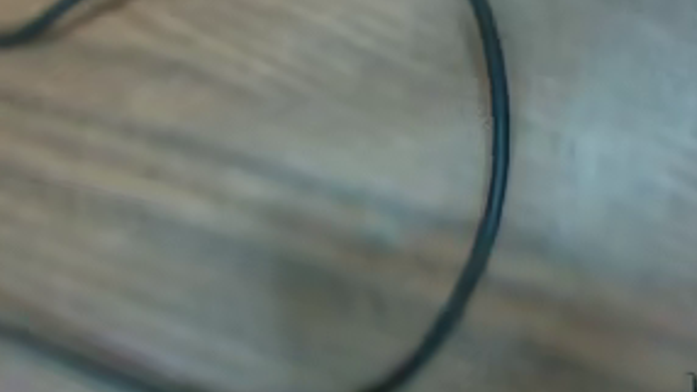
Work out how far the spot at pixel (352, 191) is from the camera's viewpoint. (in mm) approx. 198 mm
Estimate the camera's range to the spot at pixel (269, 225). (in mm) approx. 202 mm
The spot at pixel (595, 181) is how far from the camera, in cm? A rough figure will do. approx. 19 cm
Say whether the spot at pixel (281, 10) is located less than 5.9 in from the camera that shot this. no
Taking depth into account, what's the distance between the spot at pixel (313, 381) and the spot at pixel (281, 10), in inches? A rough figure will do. approx. 4 in
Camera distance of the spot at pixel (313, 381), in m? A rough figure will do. approx. 0.20 m
